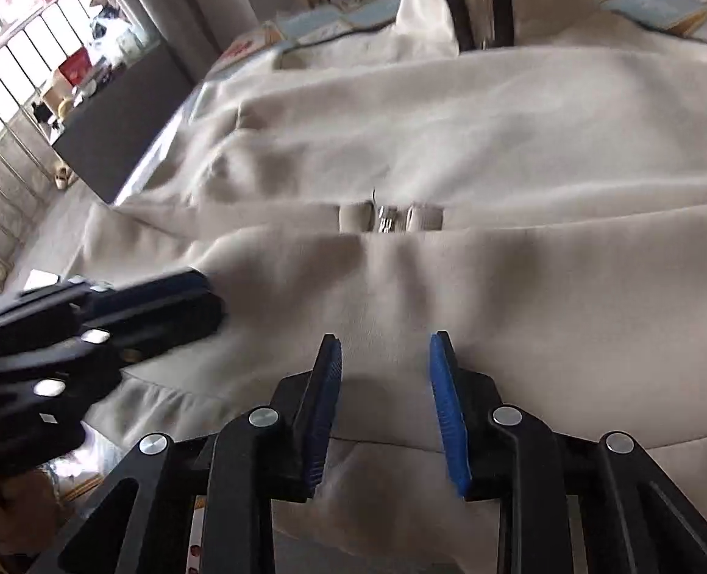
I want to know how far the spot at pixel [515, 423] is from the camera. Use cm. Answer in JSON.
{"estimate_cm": 7}
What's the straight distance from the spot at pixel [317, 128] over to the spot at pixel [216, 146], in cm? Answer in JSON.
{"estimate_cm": 8}
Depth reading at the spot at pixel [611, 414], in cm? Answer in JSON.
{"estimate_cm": 9}
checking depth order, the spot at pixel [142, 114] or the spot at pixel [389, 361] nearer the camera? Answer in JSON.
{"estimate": "spot at pixel [389, 361]"}
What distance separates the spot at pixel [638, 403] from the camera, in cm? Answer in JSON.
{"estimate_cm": 9}
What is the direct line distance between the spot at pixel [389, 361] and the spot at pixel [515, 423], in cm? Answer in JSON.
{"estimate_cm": 6}
